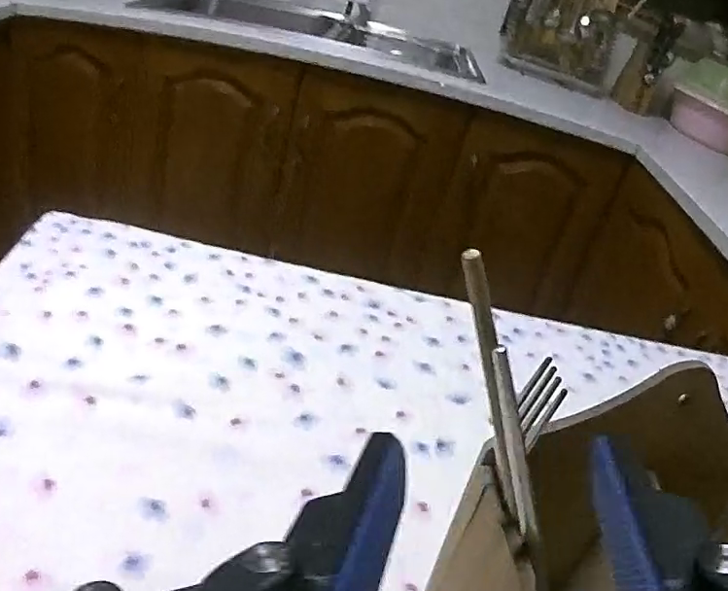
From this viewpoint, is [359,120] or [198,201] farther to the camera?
[198,201]

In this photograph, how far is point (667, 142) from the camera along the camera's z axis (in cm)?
124.2

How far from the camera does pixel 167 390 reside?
383 millimetres

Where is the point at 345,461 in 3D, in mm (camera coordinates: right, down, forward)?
(-14, 102, 365)

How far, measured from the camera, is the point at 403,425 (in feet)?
1.320

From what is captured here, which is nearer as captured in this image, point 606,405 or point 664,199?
point 606,405

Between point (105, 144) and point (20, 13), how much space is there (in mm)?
376

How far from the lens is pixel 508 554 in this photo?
0.173 metres

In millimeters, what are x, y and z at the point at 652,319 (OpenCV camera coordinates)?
(502, 43, 966)

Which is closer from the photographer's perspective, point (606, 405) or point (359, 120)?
point (606, 405)

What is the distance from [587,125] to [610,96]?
51.8 cm

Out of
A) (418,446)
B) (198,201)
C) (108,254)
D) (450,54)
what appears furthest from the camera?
(450,54)

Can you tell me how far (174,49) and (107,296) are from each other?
2.790ft

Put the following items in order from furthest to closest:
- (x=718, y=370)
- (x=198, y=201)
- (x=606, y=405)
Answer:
(x=198, y=201), (x=718, y=370), (x=606, y=405)

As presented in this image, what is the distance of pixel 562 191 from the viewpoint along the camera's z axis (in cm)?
122.2

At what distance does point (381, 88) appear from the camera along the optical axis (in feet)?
3.731

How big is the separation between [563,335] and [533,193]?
75.7 centimetres

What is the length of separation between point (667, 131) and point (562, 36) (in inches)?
14.83

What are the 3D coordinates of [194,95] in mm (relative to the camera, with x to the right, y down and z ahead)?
(-362, -402, 1160)

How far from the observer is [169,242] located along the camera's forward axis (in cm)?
52.3

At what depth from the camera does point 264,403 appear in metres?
0.392

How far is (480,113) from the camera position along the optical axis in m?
1.147

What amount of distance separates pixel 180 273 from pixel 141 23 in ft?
2.765
